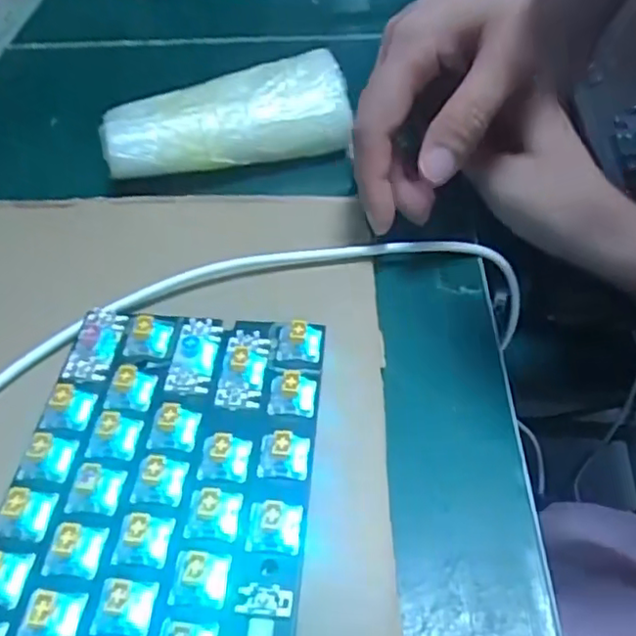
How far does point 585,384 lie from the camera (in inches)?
23.49

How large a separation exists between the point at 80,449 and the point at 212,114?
0.186 meters

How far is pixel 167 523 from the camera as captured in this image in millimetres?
191

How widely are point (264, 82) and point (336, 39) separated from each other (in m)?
0.147

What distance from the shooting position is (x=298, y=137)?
329 millimetres

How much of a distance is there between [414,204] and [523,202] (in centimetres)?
4.7

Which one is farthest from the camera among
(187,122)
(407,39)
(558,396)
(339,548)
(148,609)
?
(558,396)

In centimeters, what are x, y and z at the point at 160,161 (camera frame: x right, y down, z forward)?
(-7.9, -7.8, 31.7)

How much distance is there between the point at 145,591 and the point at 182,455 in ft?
0.143

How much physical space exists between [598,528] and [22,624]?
33.4 cm

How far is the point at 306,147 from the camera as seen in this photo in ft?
1.090

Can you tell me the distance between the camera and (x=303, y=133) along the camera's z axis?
329 millimetres

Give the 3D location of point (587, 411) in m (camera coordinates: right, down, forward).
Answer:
(0.257, 0.089, 0.602)

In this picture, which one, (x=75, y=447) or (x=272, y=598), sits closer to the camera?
(x=272, y=598)

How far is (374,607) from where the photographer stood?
0.190 meters

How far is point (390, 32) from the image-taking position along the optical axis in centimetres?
24.6

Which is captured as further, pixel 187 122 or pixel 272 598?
pixel 187 122

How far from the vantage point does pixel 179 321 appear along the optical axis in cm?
24.7

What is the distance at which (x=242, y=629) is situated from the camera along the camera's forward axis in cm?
17.2

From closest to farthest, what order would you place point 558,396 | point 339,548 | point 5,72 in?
point 339,548 < point 5,72 < point 558,396

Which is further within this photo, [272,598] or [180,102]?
[180,102]

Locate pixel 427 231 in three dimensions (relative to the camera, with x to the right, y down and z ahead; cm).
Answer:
(4.9, -3.9, 28.4)

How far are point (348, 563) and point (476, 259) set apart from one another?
0.149m
